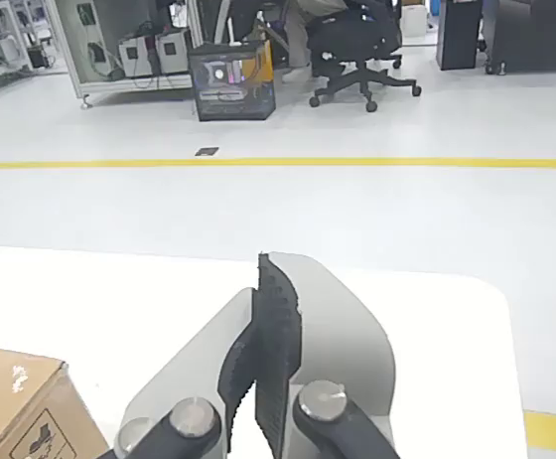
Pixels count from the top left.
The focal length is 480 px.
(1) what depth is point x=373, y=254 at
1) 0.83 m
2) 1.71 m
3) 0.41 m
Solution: 2) 1.71 m
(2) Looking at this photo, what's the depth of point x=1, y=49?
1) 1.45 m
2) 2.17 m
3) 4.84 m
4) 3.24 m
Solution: 3) 4.84 m
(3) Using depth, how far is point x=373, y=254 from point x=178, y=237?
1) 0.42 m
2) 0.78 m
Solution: 2) 0.78 m
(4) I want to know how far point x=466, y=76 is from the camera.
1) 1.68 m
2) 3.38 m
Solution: 2) 3.38 m
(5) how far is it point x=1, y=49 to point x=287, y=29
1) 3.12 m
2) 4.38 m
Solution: 1) 3.12 m
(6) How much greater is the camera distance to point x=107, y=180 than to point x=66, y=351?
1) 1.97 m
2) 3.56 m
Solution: 1) 1.97 m
